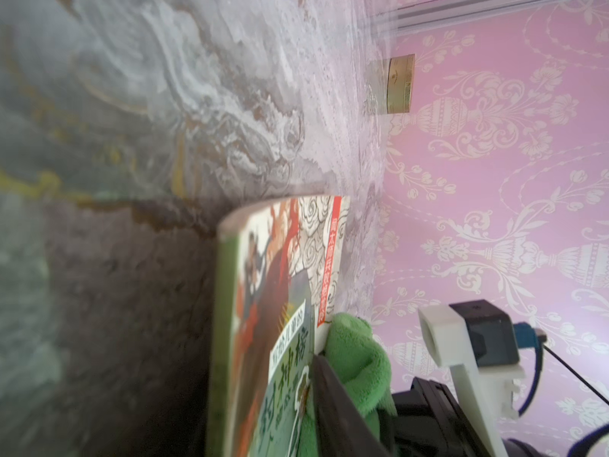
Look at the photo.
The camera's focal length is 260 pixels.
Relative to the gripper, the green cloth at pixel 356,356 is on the right.
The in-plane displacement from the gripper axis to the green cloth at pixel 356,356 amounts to 6.4 cm right and 8.2 cm down.
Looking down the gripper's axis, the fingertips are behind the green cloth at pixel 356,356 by 6.8 cm.
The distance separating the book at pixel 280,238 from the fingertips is 4.7 cm.
